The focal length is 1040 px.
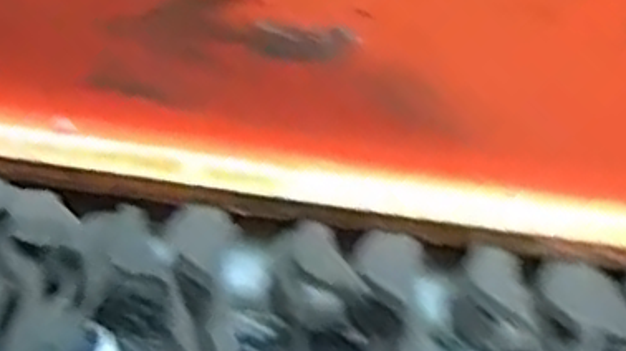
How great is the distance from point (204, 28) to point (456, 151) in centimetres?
14.5

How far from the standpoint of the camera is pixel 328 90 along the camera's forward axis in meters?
0.485

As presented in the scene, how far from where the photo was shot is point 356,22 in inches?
17.44

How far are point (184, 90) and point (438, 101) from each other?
12.1cm

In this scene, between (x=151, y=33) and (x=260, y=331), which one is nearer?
(x=151, y=33)

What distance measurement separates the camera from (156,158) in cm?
51.8

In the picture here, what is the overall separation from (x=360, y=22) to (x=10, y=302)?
0.235 m

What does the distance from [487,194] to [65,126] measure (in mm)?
217

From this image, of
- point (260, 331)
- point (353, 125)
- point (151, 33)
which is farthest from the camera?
point (260, 331)

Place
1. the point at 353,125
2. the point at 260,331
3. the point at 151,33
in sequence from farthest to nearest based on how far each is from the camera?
1. the point at 260,331
2. the point at 353,125
3. the point at 151,33

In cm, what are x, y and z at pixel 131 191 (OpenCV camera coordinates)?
(-9.3, 0.8, 52.5)

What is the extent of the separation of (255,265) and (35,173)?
131mm

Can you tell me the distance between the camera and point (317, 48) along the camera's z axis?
459mm

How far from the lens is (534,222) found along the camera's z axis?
542 mm

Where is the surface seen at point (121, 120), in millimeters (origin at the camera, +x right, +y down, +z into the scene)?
(-97, -28, 519)

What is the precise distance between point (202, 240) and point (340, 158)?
0.092 m

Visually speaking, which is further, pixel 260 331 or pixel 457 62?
pixel 260 331

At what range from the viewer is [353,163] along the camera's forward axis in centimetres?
52.8

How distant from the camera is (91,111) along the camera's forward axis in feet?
1.708

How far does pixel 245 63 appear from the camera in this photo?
18.60 inches

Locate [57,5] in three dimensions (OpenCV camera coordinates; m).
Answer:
(-0.114, -0.075, 0.451)

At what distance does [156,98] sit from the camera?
50.6 cm

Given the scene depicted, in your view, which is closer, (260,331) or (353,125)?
(353,125)
